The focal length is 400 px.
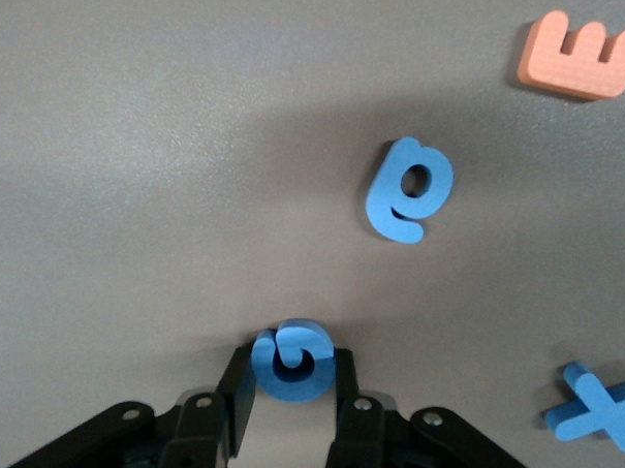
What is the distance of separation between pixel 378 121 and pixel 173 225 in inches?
3.29

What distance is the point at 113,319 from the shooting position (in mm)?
159

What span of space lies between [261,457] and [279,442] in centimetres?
1.1

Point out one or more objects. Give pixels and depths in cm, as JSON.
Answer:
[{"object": "blue letter", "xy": [288, 361], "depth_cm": 14.9}]

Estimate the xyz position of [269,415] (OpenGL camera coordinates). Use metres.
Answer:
(-0.018, -0.075, -0.165)

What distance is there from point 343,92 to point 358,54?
0.013m

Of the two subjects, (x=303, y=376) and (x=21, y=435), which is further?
(x=21, y=435)

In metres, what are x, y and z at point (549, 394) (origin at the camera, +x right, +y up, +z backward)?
(0.093, -0.063, -0.155)

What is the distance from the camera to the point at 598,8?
125 mm

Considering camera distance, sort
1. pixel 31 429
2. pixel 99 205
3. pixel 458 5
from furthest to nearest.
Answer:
pixel 31 429, pixel 99 205, pixel 458 5

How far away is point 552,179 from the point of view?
13.7cm

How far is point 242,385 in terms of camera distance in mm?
136

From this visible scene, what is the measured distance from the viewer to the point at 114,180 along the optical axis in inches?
5.78

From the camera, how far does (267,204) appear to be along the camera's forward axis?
0.477 ft

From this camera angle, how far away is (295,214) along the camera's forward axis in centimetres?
14.5

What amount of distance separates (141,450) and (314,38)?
0.436ft

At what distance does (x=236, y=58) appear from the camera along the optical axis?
13.5 cm
